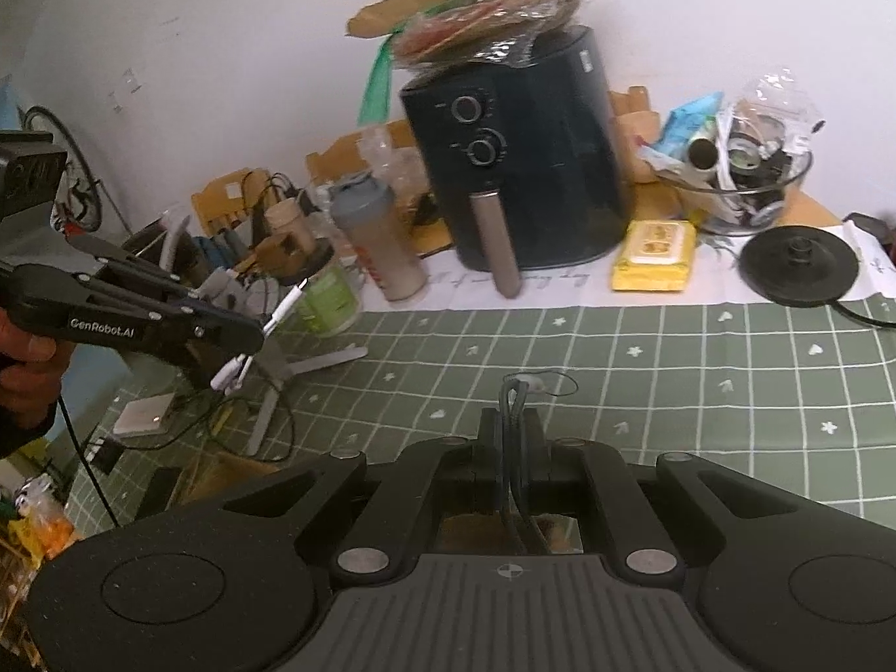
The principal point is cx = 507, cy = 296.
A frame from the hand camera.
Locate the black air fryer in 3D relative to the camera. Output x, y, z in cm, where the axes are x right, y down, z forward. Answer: (1.1, -18.0, 54.9)
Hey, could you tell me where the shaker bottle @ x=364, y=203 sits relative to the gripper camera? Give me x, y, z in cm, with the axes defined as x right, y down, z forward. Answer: (-18.0, -12.7, 59.5)
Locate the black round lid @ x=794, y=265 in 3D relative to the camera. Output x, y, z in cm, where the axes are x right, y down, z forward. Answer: (32.9, -4.4, 50.0)
